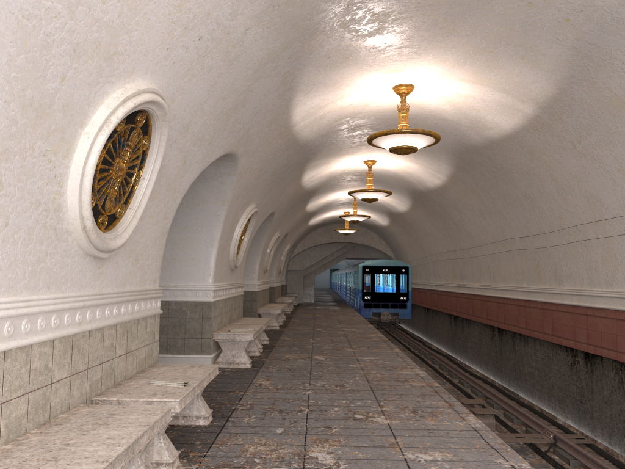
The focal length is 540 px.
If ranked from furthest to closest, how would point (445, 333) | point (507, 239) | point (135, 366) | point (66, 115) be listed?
1. point (445, 333)
2. point (507, 239)
3. point (135, 366)
4. point (66, 115)

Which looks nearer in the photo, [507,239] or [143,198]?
[143,198]

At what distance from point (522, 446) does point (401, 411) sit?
3.70 metres

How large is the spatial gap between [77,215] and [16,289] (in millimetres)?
618

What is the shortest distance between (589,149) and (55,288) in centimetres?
630

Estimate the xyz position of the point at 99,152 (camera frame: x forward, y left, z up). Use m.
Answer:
(3.21, 1.26, 0.49)

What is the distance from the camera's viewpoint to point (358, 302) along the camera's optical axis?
2225cm

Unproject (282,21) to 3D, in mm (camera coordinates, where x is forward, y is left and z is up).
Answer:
(4624, 253, 1823)

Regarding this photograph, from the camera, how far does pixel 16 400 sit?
2794mm

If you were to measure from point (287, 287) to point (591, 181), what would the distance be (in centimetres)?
2181

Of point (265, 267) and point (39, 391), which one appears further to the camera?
point (265, 267)

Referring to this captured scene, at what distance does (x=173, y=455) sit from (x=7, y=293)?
1.74m

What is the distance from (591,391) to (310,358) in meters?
4.31

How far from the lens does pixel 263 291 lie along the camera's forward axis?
15.5m

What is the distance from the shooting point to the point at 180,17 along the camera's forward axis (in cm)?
348

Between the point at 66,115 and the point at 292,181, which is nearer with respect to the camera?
the point at 66,115

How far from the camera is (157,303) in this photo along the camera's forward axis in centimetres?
524

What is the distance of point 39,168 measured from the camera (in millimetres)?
2826

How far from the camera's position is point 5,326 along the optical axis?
2.68m

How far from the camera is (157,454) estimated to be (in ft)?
12.2

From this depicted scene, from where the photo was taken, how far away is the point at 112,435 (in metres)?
2.85

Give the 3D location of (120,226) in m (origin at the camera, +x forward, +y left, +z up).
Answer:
(3.96, 1.41, 0.06)

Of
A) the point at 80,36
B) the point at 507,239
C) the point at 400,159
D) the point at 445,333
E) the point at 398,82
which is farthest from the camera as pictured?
the point at 445,333
